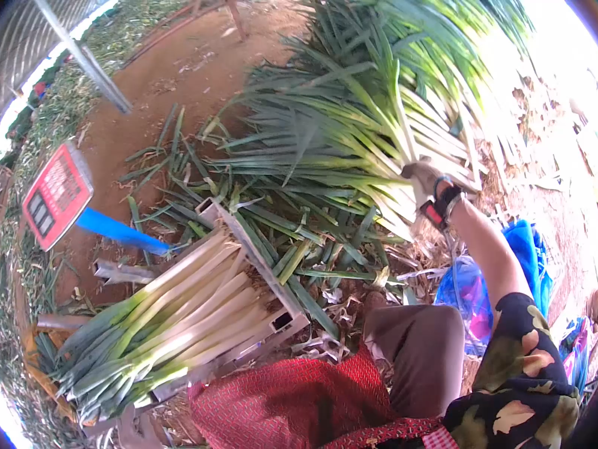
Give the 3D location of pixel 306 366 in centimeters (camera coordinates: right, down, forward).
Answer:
(2.3, 38.8, 54.5)

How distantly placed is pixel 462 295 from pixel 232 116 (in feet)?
4.092

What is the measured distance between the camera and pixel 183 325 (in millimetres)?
446

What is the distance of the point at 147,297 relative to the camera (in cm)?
47.3

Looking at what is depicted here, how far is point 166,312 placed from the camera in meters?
0.471

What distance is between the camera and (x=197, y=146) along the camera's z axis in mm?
1057

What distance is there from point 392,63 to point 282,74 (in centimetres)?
48.6

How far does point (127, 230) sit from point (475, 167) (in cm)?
110.6

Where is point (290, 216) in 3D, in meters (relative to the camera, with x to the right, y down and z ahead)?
(-0.031, -0.032, 0.858)

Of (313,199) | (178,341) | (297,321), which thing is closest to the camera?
(178,341)

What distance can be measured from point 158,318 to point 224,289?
8.05 inches

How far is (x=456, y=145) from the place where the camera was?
58.7cm

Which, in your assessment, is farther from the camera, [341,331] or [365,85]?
[341,331]

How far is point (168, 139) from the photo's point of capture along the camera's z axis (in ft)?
3.659

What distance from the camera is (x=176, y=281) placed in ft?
1.612

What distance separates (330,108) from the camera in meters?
0.691

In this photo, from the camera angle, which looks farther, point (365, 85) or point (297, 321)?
point (365, 85)

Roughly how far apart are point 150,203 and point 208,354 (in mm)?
868

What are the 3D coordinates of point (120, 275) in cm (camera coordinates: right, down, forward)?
(-39.8, 11.6, 39.0)

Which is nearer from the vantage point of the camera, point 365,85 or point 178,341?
point 178,341

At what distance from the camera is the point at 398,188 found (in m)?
0.692

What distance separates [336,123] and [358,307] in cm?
62.8

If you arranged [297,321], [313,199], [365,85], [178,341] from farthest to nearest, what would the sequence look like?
[313,199] > [365,85] > [297,321] > [178,341]
